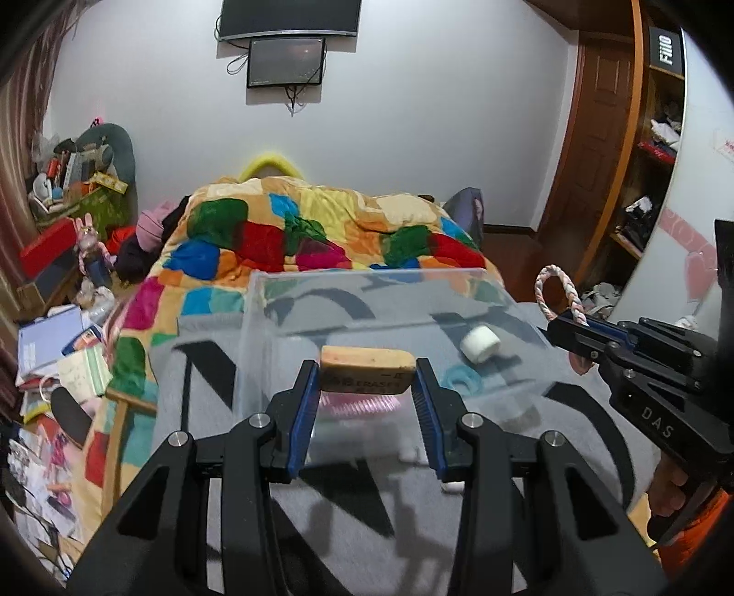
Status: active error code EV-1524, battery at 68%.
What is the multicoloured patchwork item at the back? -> a quilt
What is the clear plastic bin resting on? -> a grey and black cloth
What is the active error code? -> The active error code is EV-1524.
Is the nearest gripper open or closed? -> It is closed on a small tan block.
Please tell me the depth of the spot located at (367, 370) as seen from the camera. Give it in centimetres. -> 11.3 centimeters
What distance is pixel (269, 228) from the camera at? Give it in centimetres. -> 66.6 centimeters
